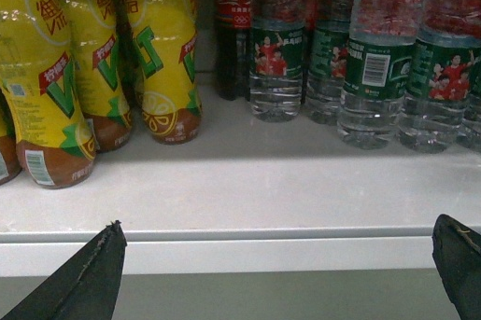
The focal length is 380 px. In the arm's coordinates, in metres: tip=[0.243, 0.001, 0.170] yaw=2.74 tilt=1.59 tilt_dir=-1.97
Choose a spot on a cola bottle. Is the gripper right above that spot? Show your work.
Cola bottle: at (234, 6)
Where the gripper would land: below the image
Offset right in the image: about -0.017 m
Offset up in the image: about 0.412 m
Image right, in the arm's axes = (cos(yaw), sin(yaw)) = (cos(2.74), sin(2.74)) = (-0.920, 0.391)
Image up, in the arm's axes = (-sin(yaw), cos(yaw)) = (-0.391, -0.920)
Move = offset right * image right + offset up * image up = -0.017 * (-0.920, 0.391) + 0.412 * (-0.391, -0.920) = (-0.145, -0.386) m
Goal = tip + move = (0.243, 0.001) + (-0.145, -0.386) = (0.098, -0.385) m
Length of the move = sqrt((-0.145)^2 + (-0.386)^2) = 0.412 m
Lined up (within 0.02 m)? 0.412 >= 0.02, so no
